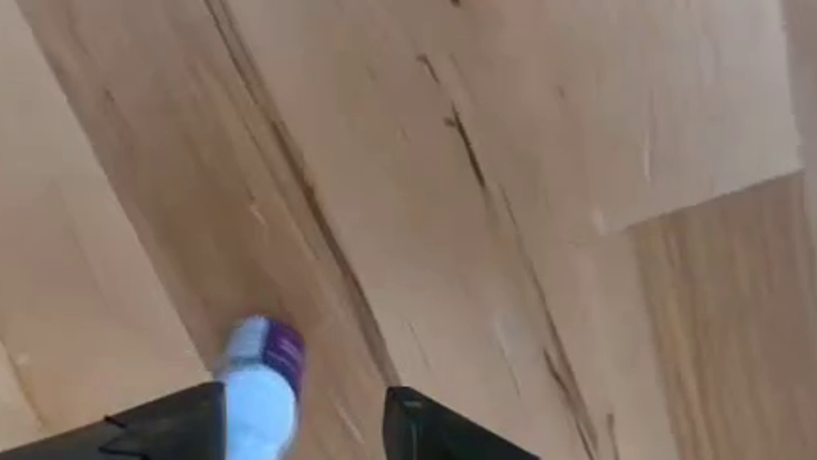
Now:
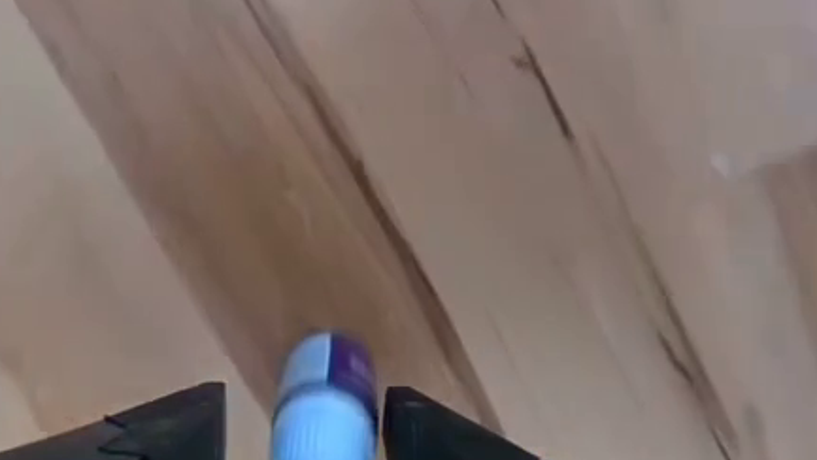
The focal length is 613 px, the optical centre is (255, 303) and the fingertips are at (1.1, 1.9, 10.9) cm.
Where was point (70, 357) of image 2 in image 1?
[52, 330]
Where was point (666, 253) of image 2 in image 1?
[552, 285]
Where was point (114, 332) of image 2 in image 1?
[92, 311]
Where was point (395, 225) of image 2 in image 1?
[338, 243]
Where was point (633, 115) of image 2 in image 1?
[533, 173]
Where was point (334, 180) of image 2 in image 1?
[290, 200]
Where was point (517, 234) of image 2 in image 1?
[436, 258]
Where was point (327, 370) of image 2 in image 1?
[262, 348]
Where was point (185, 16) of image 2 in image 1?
[174, 51]
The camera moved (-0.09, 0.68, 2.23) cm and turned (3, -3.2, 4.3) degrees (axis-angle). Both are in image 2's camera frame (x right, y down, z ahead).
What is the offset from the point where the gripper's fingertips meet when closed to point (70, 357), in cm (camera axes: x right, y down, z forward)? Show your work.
In image 1: (52, 330)
Lens distortion: small
Without the rotation = (52, 330) rotated by (-3, 3.2, -4.3) degrees = (92, 375)
Disparity in x = 92 - 70 = 22 px
Pixels from centre = 92 - 255 = -163 px
Depth = (focal length * move right - pixels from centre * move ahead) / disparity = (613 * (-0.09) - (-163) * 2.23) / 22 = (-55.17 - (-363.49)) / 22 = 308.32 / 22 = 14.0 cm
Right of the camera = (x - centre x) * depth / focal length = (70 - 255) * 14.0 / 613 = -4.2 cm
Down from the camera = (y - centre y) * depth / focal length = (357 - 303) * 14.0 / 613 = 1.2 cm
From the fingertips = (right, down, depth) - fingertips = (-4.2, 1.2, 14.0) - (1.1, 1.9, 10.9) = (-5.3, -0.7, 3.1) cm
Between the fingers? no
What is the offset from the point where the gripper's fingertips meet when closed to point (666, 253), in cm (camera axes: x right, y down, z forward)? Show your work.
In image 1: (552, 285)
Lens distortion: small
Without the rotation = (552, 285) rotated by (-3, 3.2, -4.3) degrees = (594, 293)
Disparity in x = 594 - 666 = -72 px
Pixels from centre = 594 - 255 = 339 px
Depth = (focal length * move right - pixels from centre * move ahead) / disparity = (613 * (-0.09) - 339 * 2.23) / (-72) = (-55.17 - 755.97) / (-72) = -811.14 / (-72) = 11.3 cm
Right of the camera = (x - centre x) * depth / focal length = (666 - 255) * 11.3 / 613 = 7.6 cm
Down from the camera = (y - centre y) * depth / focal length = (253 - 303) * 11.3 / 613 = -0.9 cm
From the fingertips = (right, down, depth) - fingertips = (7.6, -0.9, 11.3) - (1.1, 1.9, 10.9) = (6.5, -2.8, 0.4) cm
Between the fingers? no
